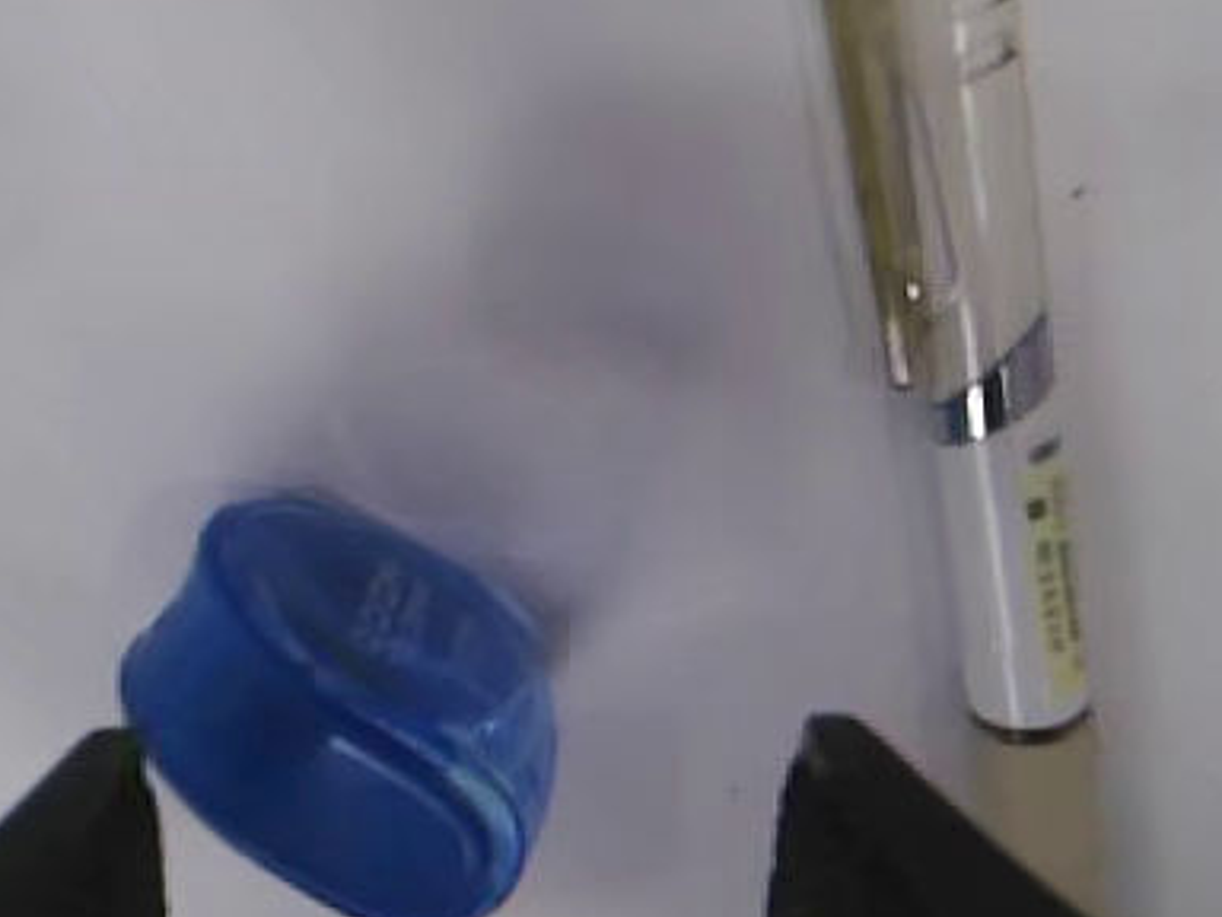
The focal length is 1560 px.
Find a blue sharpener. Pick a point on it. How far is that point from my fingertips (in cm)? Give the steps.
Where the fingertips would meet: pixel (460, 769), depth ≈ 12.1 cm
Blue sharpener: pixel (348, 749), depth ≈ 12.8 cm
Forward = object depth - fingertip depth = 12.8 - 12.1 = 0.7 cm
Right of the fingertips ≈ -0.9 cm
Down from the fingertips ≈ 0.0 cm
Distance = √(forward² + right² + down²) = √(0.7² + (-0.9)² + 0.0²) = 1.1 cm
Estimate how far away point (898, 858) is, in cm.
9.4
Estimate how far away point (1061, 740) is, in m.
0.15
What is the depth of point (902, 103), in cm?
13.5
